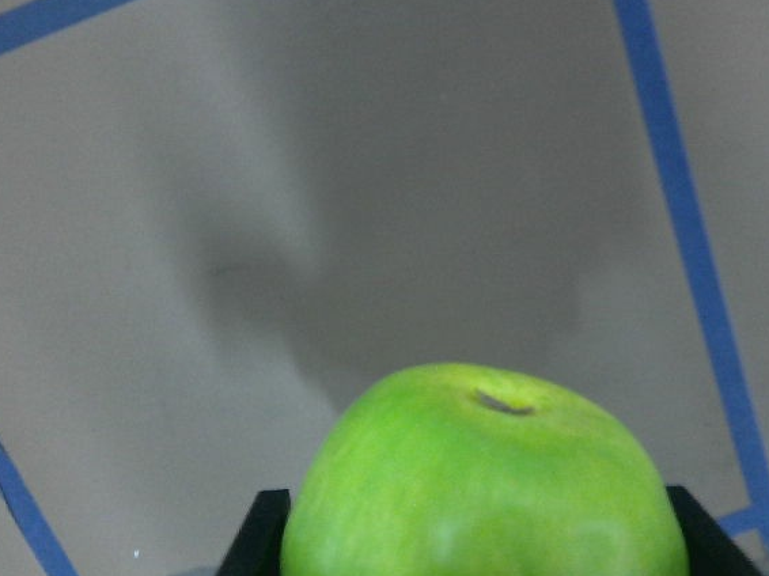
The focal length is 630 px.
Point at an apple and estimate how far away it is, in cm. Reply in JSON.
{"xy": [468, 482], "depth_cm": 12.9}
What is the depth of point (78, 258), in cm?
19.1
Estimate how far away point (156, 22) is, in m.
0.18
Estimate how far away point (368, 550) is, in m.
0.12
